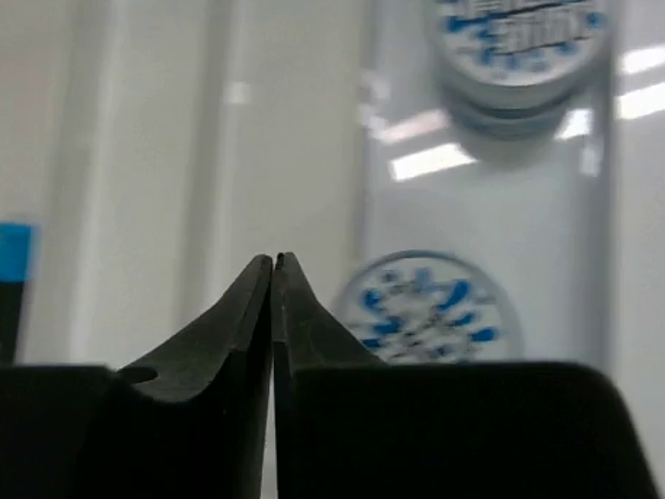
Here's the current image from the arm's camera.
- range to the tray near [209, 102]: 30.5 cm
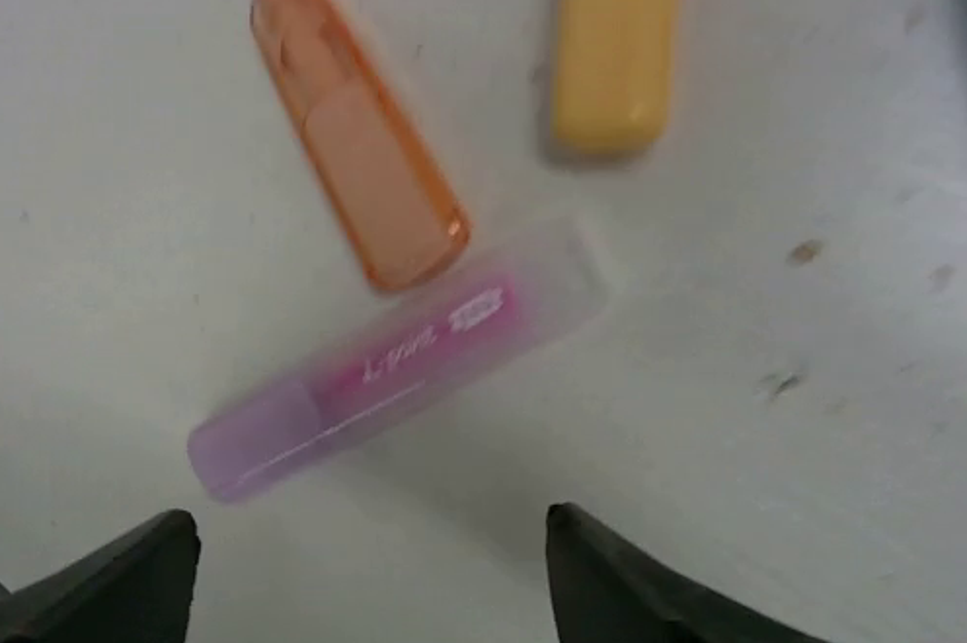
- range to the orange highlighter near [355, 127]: 17.9 cm
